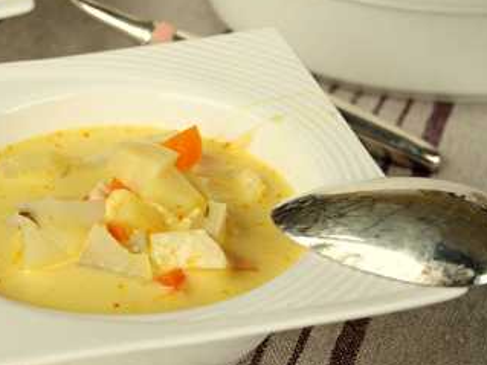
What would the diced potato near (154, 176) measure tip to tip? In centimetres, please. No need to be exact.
4cm
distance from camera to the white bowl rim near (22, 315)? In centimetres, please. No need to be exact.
56cm
